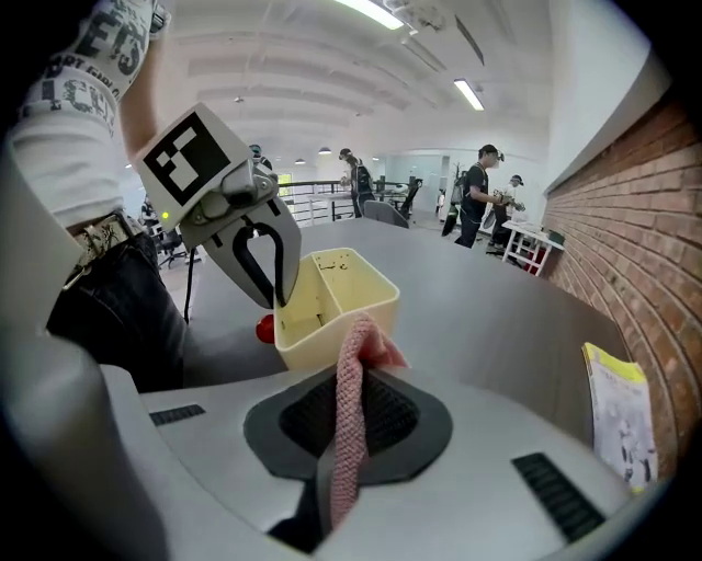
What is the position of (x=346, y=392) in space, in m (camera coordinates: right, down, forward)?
(-0.004, 0.062, 0.077)

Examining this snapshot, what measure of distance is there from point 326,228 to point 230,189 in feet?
2.199

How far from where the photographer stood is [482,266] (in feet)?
1.354

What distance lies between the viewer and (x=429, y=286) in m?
0.327

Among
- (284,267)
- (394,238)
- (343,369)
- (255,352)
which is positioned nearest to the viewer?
(343,369)

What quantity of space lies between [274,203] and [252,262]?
0.064 m

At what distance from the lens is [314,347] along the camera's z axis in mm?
112

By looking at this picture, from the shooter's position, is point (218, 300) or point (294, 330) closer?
point (294, 330)

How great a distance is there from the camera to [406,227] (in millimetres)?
1261

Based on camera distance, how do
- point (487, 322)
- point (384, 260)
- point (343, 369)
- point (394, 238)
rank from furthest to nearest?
point (394, 238)
point (384, 260)
point (487, 322)
point (343, 369)

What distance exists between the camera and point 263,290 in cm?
15.8

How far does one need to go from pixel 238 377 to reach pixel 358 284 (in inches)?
7.50

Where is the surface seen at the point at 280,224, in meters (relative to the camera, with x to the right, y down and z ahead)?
(-0.070, -0.051, 0.145)

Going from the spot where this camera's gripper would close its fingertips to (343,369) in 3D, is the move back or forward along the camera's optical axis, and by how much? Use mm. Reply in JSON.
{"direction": "back", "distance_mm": 24}

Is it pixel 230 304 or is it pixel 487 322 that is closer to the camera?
pixel 487 322

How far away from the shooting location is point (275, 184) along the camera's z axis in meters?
0.129

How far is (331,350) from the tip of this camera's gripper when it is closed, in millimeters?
17

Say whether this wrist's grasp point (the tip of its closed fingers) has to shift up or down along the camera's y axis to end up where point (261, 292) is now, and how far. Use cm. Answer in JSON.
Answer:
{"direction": "up", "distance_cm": 3.8}

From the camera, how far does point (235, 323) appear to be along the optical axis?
0.231m

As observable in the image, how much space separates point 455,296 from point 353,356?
0.959ft

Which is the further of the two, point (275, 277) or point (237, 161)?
point (275, 277)

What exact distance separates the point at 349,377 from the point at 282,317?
0.378 feet

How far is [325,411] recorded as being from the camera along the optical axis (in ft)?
0.229

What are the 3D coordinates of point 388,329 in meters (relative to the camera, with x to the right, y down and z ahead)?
(0.031, 0.046, 0.139)

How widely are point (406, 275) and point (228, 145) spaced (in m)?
0.368

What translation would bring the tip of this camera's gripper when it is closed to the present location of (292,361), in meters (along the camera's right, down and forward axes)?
(-0.037, 0.008, 0.001)

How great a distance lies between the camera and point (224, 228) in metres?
0.126
